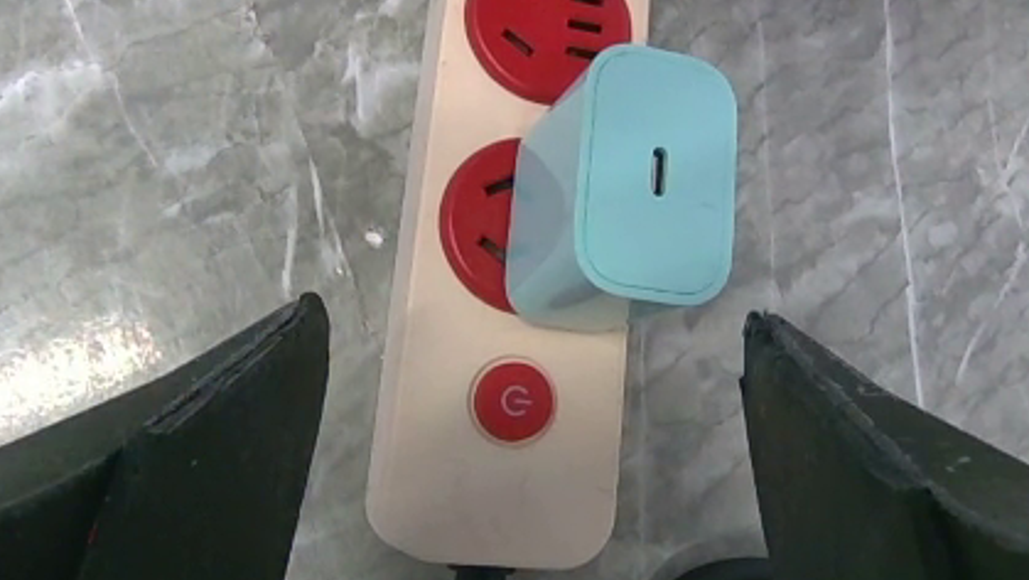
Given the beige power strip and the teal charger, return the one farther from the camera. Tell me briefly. Probably the beige power strip.
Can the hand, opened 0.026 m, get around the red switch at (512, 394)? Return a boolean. true
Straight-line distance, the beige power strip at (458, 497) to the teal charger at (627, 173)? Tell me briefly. I get 0.07 m.
